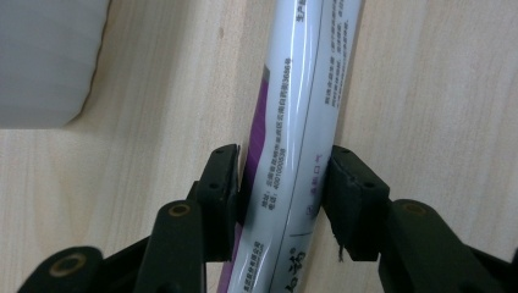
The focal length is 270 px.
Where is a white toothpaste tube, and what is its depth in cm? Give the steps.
Location: (313, 27)
Opposite edges: (250, 138), (329, 154)
Size in the image = √((329 - 250)² + (154 - 138)²) = 81 px
Physical size ≈ 2.4 cm
Depth = focal length × physical size / size in the image = 270 × 2.4 / 81 = 8.0 cm
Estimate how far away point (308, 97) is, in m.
0.084
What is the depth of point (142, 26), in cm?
12.0
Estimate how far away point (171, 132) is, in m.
0.120
